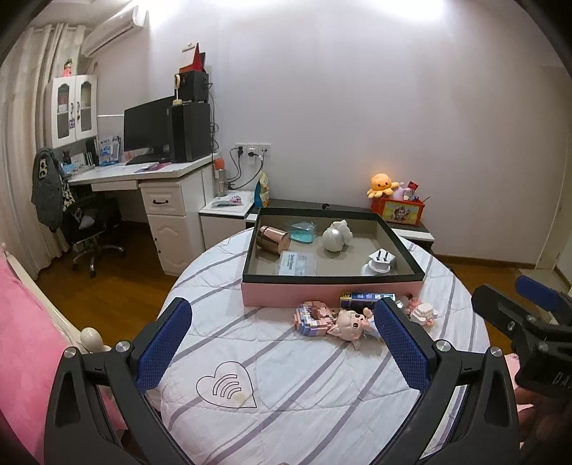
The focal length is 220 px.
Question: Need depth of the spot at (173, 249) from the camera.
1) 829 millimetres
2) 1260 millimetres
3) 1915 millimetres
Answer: 2

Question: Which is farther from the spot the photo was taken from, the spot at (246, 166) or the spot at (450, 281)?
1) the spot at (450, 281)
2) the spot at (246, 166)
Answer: 2

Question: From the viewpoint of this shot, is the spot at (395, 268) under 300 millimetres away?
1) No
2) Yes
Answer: 1

